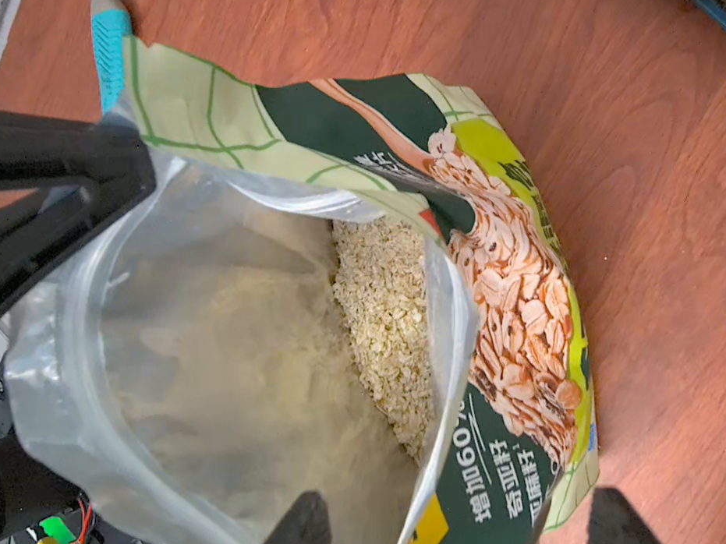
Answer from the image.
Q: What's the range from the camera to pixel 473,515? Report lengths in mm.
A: 166 millimeters.
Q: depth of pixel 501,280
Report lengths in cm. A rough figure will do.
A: 18 centimeters.
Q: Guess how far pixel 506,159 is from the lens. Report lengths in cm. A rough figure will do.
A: 24 centimeters.
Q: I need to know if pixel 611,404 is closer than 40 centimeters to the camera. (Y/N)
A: Y.
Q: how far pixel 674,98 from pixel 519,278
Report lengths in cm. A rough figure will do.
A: 15 centimeters.
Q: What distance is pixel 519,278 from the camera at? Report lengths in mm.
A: 182 millimeters.
